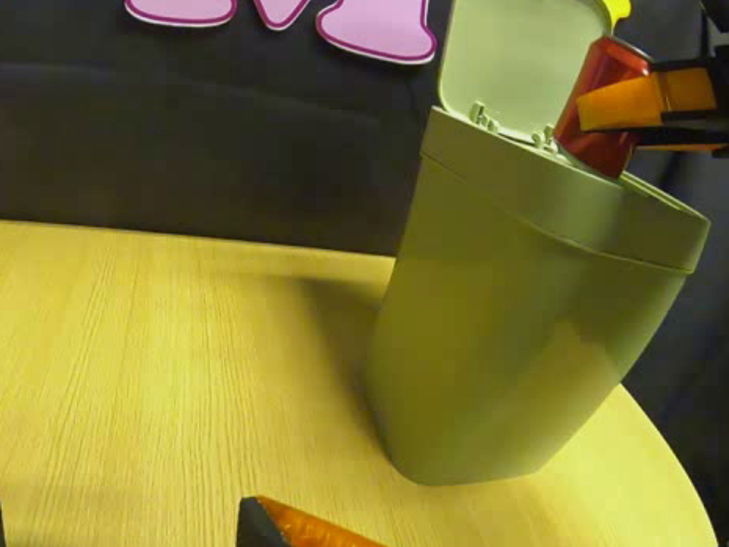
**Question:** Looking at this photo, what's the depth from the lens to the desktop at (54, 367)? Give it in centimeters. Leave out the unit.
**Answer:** 35.4

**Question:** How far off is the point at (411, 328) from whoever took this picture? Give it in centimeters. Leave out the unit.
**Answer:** 41.2

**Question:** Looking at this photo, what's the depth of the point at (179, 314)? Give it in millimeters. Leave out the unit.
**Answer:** 490

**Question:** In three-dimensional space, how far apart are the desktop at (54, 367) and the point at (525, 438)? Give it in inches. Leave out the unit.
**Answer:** 15.6

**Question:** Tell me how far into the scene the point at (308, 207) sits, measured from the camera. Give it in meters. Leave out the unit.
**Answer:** 0.651

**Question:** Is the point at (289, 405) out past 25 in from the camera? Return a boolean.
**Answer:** false

